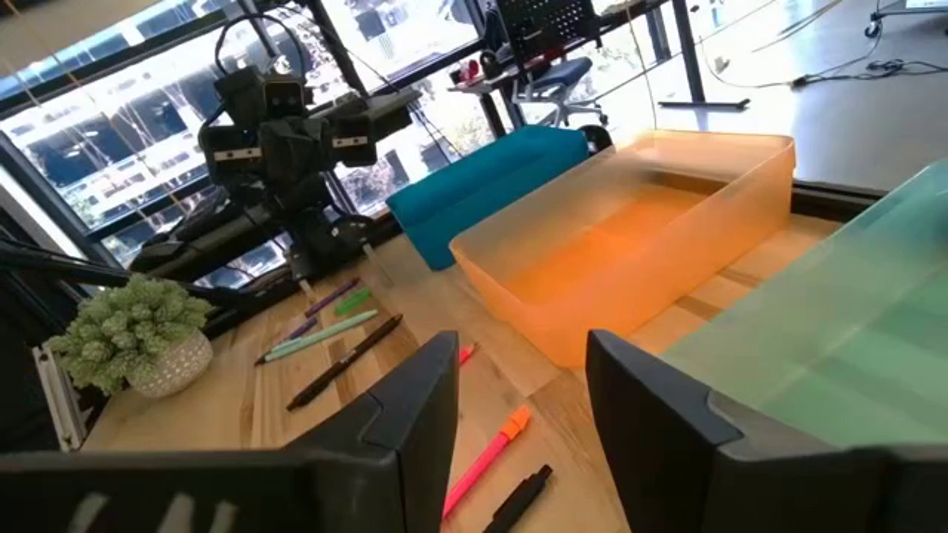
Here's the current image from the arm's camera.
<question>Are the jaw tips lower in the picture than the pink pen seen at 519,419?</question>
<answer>No.</answer>
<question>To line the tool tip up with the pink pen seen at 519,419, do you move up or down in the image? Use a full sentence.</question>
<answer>In the camera picture, the vertical way to aim at the pink pen seen at 519,419 is down.</answer>
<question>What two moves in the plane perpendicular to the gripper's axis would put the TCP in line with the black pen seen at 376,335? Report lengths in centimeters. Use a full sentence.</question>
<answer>The sideways and vertical offset from the gripper's axis to the black pen seen at 376,335 is 12.4cm left and 18.9cm down.</answer>
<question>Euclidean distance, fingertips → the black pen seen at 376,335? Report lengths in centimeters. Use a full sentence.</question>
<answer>From the end effector fingertips to the black pen seen at 376,335 it is 42.0cm.</answer>
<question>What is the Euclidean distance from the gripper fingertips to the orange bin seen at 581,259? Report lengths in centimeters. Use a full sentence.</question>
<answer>The orange bin seen at 581,259 lies roughly 38.3cm from the fingertips.</answer>
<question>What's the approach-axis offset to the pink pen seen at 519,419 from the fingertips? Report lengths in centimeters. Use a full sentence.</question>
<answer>The fingertips would draw level with the pink pen seen at 519,419 after a forward move of 17.4cm.</answer>
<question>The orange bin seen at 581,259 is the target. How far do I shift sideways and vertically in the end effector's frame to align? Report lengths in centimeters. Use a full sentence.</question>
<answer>To center the orange bin seen at 581,259 on the tool axis, the gripper moves 8.7cm right and 10.6cm down.</answer>
